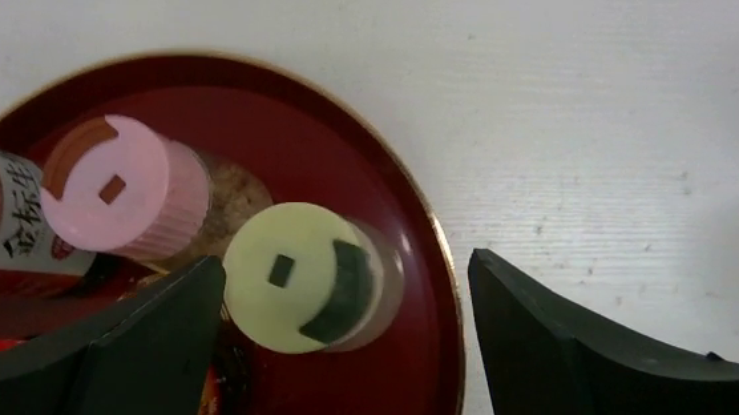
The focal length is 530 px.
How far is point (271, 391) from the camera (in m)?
0.260
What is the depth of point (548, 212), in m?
0.267
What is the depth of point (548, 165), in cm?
27.1
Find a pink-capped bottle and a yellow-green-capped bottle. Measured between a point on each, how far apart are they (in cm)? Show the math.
Pink-capped bottle: pixel (121, 185), depth ≈ 17.3 cm
Yellow-green-capped bottle: pixel (305, 276), depth ≈ 16.1 cm
Offset across the image ≈ 6.8 cm
Depth offset = 17.3 − 16.1 = 1.2 cm
Total distance = √(offset across the image² + depth offset²) = √(6.8² + 1.2²) = 6.9 cm
